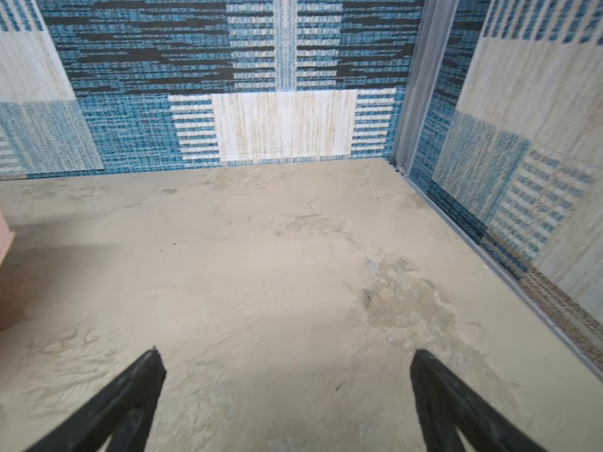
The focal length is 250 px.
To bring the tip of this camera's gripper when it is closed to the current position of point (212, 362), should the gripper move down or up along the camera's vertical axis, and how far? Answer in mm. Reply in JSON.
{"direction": "down", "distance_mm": 48}

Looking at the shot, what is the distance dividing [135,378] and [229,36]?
17.39 inches

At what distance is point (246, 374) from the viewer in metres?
0.19

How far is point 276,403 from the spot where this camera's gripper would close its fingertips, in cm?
10.2

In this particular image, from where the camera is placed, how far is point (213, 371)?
0.612 ft

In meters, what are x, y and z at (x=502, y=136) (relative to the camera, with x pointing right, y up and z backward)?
(0.249, 0.105, -0.330)

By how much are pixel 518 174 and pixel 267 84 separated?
1.221 feet

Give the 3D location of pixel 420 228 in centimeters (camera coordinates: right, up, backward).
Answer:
(15.0, -0.2, -33.4)

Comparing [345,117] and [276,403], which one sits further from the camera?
[345,117]

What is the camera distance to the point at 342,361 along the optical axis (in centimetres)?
19.8

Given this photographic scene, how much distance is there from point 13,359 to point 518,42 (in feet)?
1.83

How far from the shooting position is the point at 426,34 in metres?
0.41

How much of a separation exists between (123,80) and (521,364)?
1.902 ft

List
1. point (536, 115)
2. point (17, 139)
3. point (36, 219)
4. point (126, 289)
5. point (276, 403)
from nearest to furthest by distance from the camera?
point (276, 403) → point (126, 289) → point (536, 115) → point (36, 219) → point (17, 139)

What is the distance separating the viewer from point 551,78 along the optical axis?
27.1 cm

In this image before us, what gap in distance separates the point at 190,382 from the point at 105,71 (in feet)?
1.46

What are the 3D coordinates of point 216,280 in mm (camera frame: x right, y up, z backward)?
(-86, -51, -253)

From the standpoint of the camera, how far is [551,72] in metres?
0.27

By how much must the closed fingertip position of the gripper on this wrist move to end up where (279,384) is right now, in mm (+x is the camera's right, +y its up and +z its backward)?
(-10, -57, -89)

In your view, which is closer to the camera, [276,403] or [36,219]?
[276,403]

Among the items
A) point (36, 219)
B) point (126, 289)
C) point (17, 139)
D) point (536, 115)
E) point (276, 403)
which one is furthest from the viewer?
point (17, 139)

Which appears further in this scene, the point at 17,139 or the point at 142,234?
the point at 17,139

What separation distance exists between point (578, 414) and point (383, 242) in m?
0.18

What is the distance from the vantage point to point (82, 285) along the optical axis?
0.776 feet

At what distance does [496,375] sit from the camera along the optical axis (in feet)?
0.65

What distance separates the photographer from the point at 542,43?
0.28 m

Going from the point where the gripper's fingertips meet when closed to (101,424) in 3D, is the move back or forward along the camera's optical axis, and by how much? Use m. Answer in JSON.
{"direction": "back", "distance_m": 0.032}
